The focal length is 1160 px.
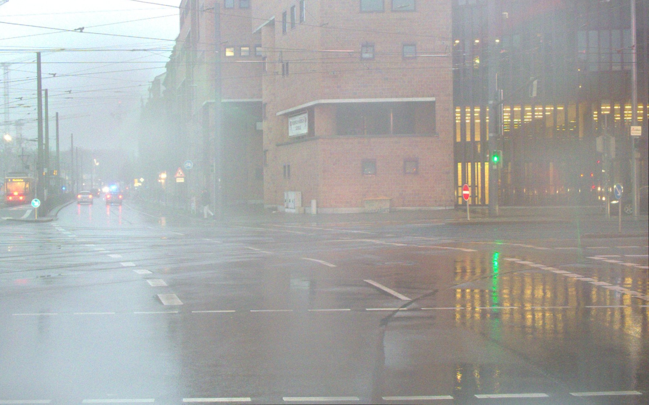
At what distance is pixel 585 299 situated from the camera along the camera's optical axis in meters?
42.3

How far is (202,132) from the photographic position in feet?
260

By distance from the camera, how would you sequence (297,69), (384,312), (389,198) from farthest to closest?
1. (297,69)
2. (389,198)
3. (384,312)

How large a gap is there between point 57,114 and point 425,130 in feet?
74.2

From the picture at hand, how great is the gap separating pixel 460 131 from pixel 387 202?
19.6 feet

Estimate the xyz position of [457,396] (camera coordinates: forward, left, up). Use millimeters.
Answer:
(8263, -963, -1408)

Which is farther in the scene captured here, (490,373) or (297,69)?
(297,69)

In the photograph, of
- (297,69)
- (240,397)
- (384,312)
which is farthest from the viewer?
(297,69)

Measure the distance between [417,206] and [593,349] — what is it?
82.9 feet

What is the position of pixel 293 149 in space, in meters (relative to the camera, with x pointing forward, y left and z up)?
(76.80, 1.92, 3.21)

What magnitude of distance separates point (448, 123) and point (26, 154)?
78.0 feet

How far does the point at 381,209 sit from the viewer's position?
65.3 meters

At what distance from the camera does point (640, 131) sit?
41579mm

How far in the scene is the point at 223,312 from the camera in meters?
14.0

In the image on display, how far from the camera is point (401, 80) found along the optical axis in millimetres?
66492

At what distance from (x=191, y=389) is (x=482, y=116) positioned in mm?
58898

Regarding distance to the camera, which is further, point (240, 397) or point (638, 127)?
point (638, 127)

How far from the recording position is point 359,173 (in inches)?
2627

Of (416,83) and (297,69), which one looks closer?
(416,83)

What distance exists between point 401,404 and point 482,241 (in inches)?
902

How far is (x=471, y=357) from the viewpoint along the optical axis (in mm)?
10216

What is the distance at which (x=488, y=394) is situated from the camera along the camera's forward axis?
27.6 ft

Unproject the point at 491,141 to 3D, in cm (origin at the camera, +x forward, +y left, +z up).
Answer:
(6606, -968, 323)
